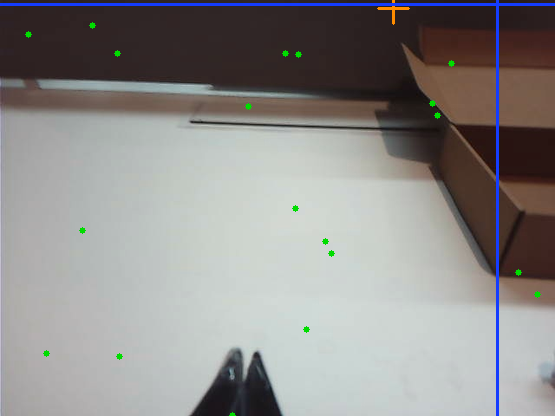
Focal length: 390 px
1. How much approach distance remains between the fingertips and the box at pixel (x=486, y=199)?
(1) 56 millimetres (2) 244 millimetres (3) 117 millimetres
2
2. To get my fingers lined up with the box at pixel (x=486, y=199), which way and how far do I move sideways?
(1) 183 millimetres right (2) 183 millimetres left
1
